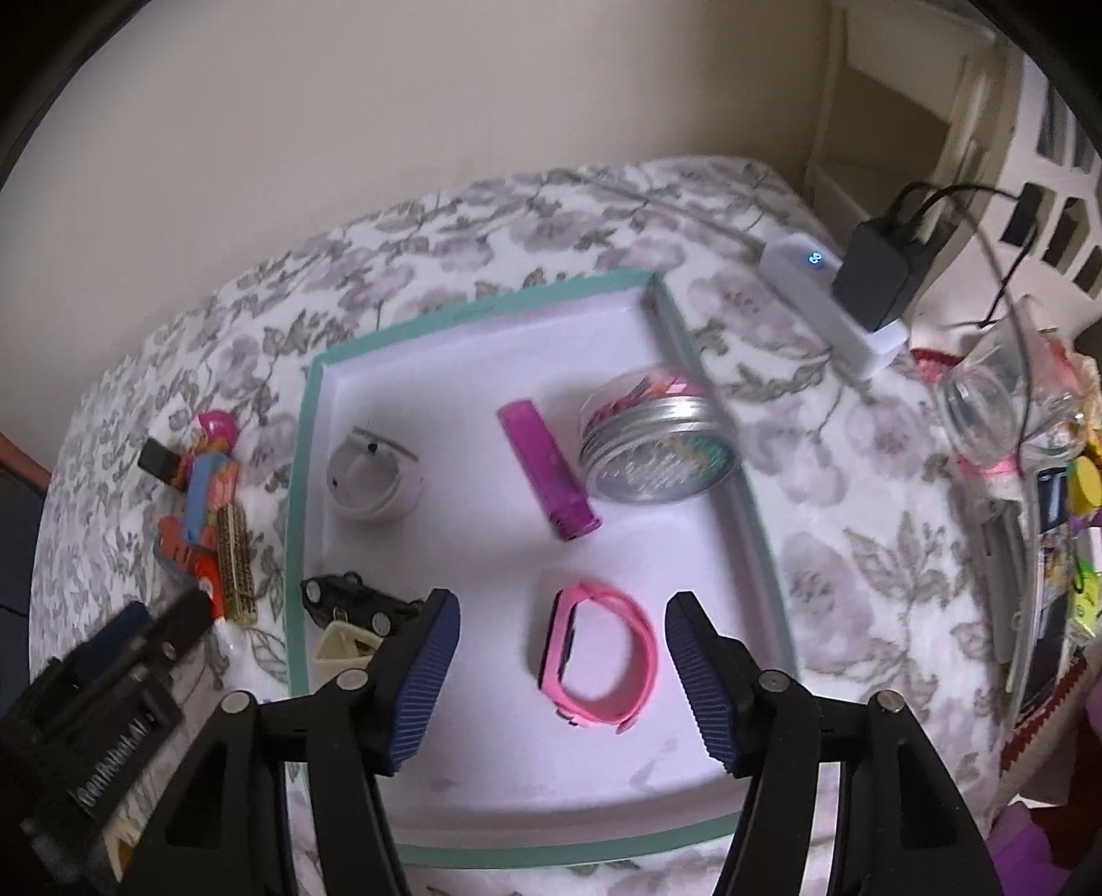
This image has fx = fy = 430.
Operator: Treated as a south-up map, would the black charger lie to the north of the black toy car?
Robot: no
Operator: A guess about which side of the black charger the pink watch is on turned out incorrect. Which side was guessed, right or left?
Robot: right
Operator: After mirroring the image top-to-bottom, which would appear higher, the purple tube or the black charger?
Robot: the purple tube
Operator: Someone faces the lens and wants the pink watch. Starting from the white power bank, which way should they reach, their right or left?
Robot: right
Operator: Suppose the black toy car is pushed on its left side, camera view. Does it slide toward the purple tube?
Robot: yes
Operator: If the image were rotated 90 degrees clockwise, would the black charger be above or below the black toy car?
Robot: below
